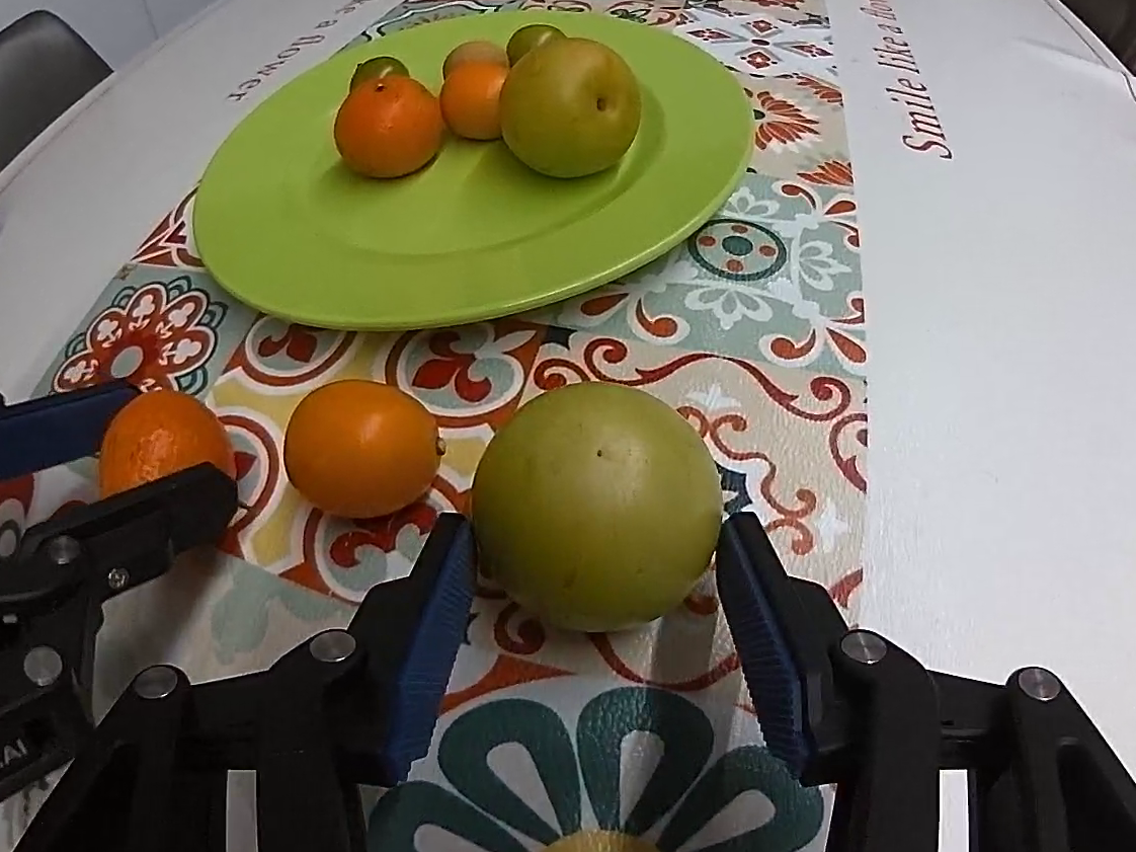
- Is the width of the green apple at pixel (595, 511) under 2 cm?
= No
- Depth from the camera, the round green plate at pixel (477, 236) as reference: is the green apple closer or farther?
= closer
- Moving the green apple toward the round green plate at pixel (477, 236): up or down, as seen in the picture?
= up
